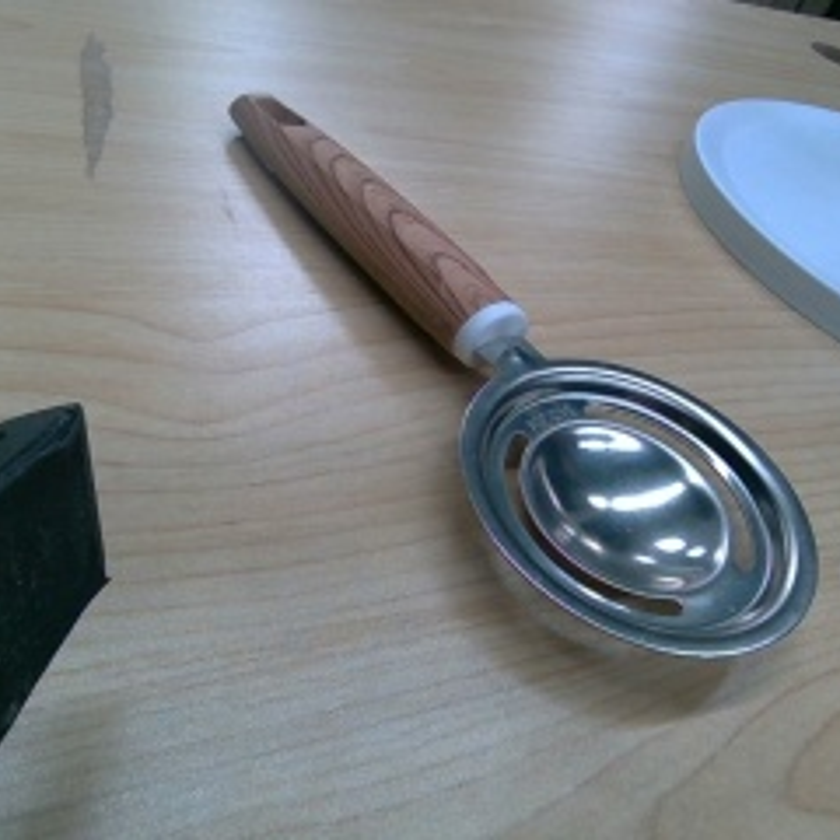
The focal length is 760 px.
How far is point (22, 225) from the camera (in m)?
0.18
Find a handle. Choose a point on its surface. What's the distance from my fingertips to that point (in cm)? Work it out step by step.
Where the fingertips would meet: at (463, 433), depth ≈ 11.2 cm
Handle: at (428, 274), depth ≈ 17.7 cm
Ahead = object depth - fingertip depth = 17.7 - 11.2 = 6.5 cm
Right of the fingertips ≈ -0.2 cm
Down from the fingertips ≈ -3.6 cm
Total distance = √(ahead² + right² + down²) = √(6.5² + (-0.2)² + (-3.6)²) = 7.4 cm
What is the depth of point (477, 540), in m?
0.15
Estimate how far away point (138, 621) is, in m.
0.12
